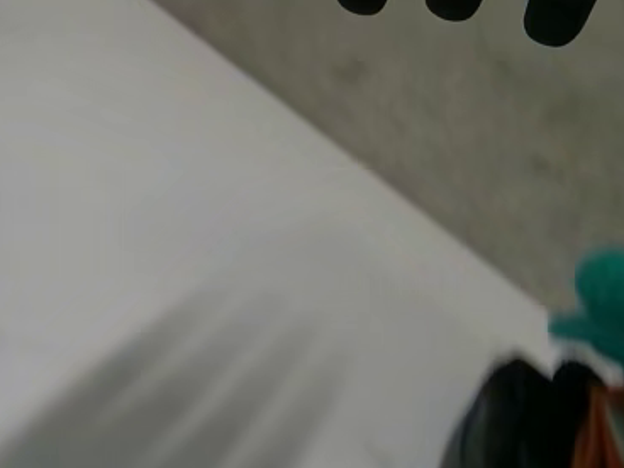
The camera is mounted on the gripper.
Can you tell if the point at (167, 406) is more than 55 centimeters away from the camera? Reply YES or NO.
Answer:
NO
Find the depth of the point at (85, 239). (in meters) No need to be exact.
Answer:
0.34 meters
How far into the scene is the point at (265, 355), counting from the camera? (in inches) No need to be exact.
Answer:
14 inches
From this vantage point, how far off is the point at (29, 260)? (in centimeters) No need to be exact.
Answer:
30 centimeters
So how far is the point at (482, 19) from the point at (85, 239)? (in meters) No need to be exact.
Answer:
0.47 meters
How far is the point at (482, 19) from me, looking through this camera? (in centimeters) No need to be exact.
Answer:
66 centimeters
